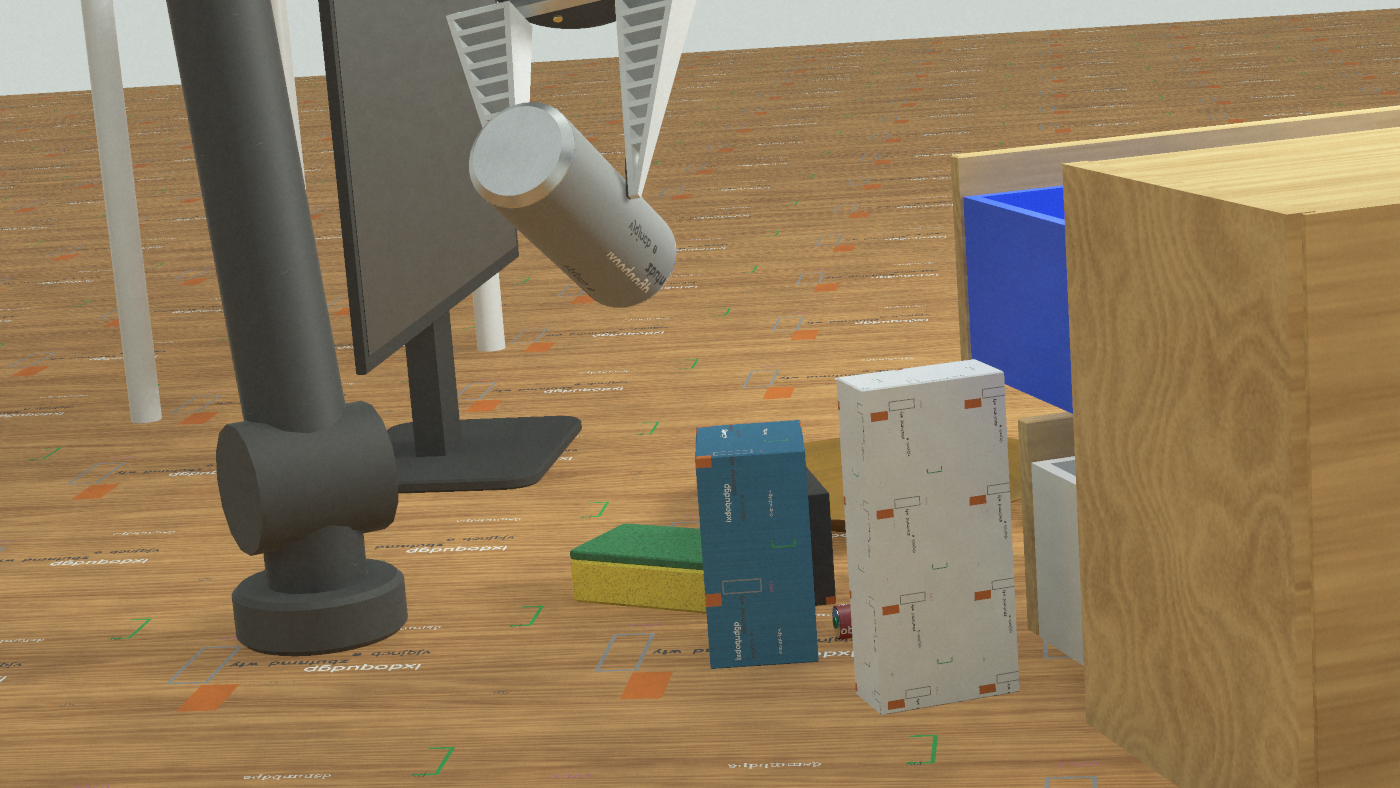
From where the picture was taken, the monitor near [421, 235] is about 2.02m away.
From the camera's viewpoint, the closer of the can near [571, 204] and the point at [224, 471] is the can near [571, 204].
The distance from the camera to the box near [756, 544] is 1.53m.
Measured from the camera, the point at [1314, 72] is 4.68m away.
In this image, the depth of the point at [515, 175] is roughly 1.18m.
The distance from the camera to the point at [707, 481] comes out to 1.52m.
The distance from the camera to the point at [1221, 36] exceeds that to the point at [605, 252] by 4.31m.
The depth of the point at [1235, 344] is 1.18m.
